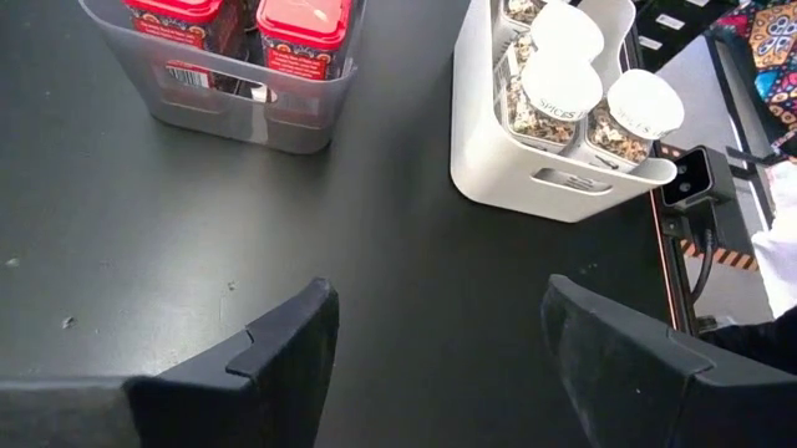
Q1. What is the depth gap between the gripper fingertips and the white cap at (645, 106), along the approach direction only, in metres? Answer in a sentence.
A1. Depth-wise, along the approach, the white cap at (645, 106) lies in front of the fingers by 0.15 metres.

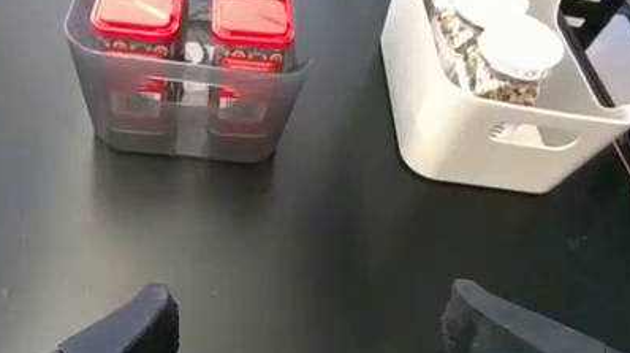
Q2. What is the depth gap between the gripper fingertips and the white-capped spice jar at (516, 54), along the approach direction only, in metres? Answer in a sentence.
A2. Depth-wise, along the approach, the white-capped spice jar at (516, 54) lies in front of the fingers by 0.21 metres.

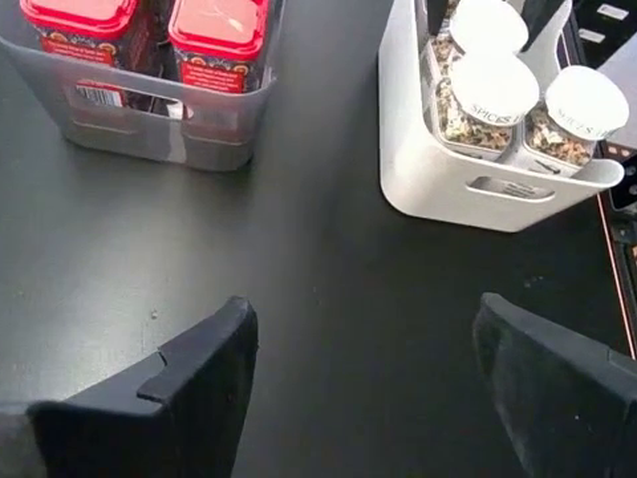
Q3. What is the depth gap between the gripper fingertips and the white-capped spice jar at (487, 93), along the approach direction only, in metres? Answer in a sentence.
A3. Depth-wise, along the approach, the white-capped spice jar at (487, 93) lies in front of the fingers by 0.14 metres.

